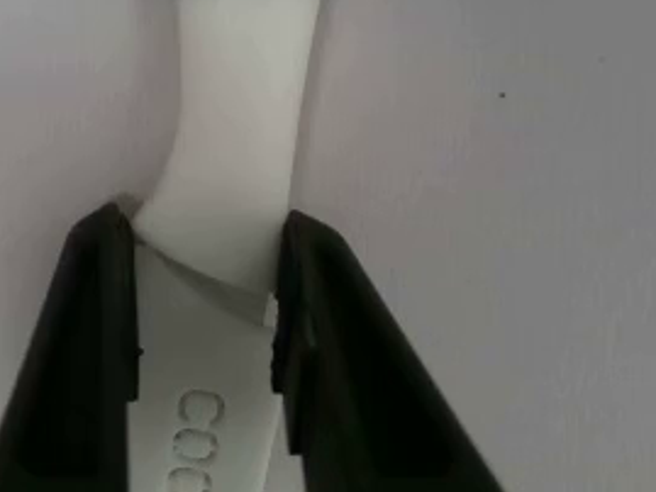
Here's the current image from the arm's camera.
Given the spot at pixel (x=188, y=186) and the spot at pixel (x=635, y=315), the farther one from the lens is the spot at pixel (x=635, y=315).
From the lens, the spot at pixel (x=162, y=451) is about 132 mm away.
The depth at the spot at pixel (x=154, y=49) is 115 mm.
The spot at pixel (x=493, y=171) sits 133 mm from the camera.
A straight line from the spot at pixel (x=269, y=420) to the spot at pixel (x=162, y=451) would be 19 mm long.
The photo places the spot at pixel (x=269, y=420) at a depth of 134 mm.
